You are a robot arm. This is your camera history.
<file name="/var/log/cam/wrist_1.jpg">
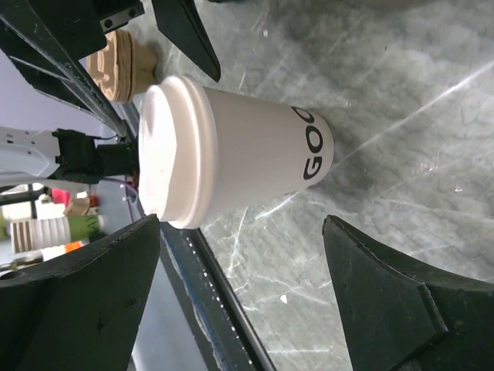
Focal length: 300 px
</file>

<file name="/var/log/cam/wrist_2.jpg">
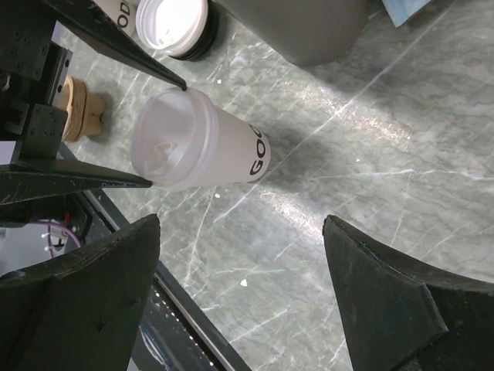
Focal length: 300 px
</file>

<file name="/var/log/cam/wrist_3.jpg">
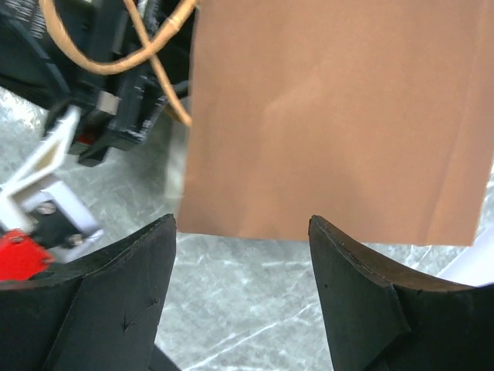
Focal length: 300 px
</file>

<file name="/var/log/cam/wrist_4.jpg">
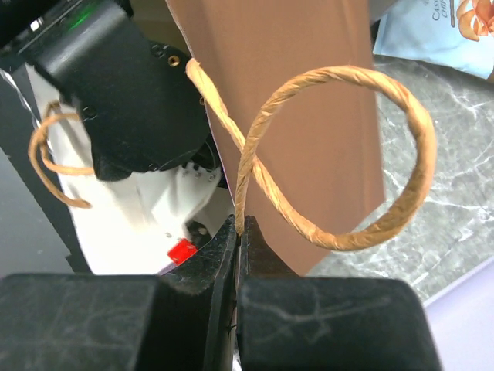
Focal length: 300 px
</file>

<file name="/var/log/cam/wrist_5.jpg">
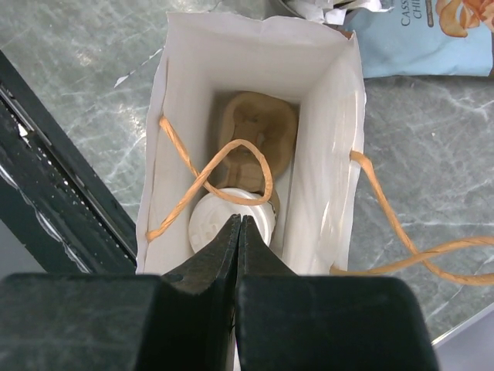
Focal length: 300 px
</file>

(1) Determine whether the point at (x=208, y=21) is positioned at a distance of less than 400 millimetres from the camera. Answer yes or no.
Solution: yes
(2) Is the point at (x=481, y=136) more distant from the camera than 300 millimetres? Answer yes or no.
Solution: yes
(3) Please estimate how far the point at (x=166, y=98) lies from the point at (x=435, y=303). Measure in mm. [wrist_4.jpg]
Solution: 583
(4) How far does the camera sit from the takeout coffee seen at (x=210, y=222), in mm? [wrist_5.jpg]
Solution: 315
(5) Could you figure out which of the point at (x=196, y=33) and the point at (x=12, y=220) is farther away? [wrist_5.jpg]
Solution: point at (x=12, y=220)
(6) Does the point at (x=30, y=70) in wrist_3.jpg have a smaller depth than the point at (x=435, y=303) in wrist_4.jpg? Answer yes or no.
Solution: yes
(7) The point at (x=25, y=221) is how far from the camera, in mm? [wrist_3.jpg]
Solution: 129
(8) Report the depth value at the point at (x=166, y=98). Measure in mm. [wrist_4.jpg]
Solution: 132
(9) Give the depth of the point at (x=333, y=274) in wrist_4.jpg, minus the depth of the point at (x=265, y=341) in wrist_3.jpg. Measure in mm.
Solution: 126
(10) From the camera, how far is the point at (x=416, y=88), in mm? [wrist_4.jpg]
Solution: 492
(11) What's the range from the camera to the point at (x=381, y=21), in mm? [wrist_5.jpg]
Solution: 394
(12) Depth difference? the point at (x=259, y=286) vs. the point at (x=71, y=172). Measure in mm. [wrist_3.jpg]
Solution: 76
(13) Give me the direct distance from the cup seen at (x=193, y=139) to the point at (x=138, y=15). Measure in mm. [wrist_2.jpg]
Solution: 261
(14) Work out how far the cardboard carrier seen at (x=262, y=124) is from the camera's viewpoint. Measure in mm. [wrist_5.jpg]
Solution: 421
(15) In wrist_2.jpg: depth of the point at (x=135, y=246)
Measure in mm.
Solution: 118
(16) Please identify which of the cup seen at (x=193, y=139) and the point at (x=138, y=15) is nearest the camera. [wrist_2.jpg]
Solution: cup seen at (x=193, y=139)
